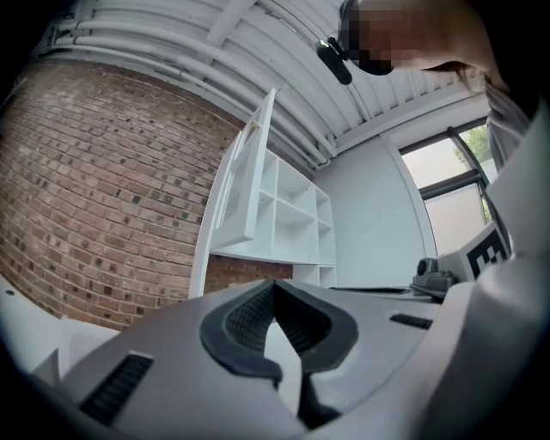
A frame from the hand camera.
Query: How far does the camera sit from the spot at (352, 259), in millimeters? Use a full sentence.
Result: The depth of the spot at (352, 259) is 1194 mm.
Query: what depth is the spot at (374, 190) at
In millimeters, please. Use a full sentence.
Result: The spot at (374, 190) has a depth from the camera of 1209 mm.
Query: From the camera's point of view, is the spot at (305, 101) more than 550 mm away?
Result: yes
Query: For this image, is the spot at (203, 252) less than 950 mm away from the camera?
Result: yes
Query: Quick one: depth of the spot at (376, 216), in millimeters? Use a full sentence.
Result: From the viewpoint of this photo, the spot at (376, 216) is 1127 mm away.
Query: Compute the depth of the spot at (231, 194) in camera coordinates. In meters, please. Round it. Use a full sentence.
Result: The estimated depth of the spot at (231, 194) from the camera is 0.41 m.
